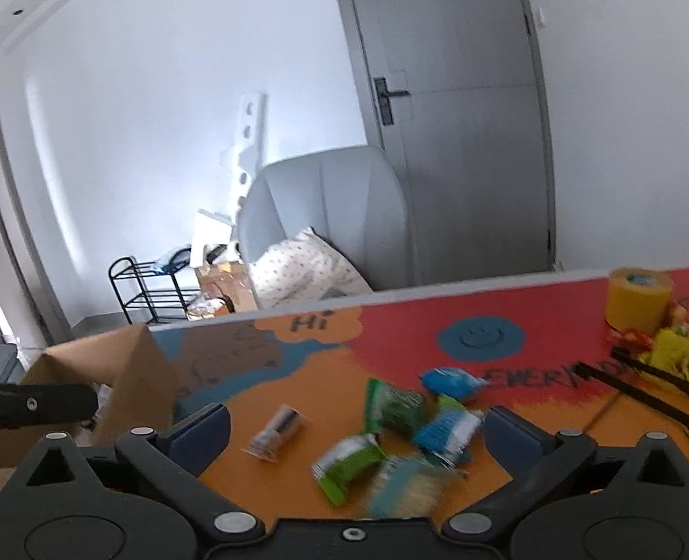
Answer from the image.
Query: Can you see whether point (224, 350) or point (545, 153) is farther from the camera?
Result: Measured from the camera, the farther of point (224, 350) and point (545, 153) is point (545, 153).
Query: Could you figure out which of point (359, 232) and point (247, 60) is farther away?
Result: When point (359, 232) and point (247, 60) are compared by camera distance, the farther is point (247, 60).
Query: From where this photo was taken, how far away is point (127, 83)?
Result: From where the picture was taken, point (127, 83) is about 1.86 m away.
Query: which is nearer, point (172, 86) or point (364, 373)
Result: Comparing how far point (172, 86) and point (364, 373) are from the camera, the nearer is point (364, 373).
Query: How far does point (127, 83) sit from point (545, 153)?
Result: The straight-line distance between point (545, 153) and point (127, 83) is 2.25 m.
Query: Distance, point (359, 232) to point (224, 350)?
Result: Measured in 3D, the distance from point (359, 232) to point (224, 350) is 0.64 m.
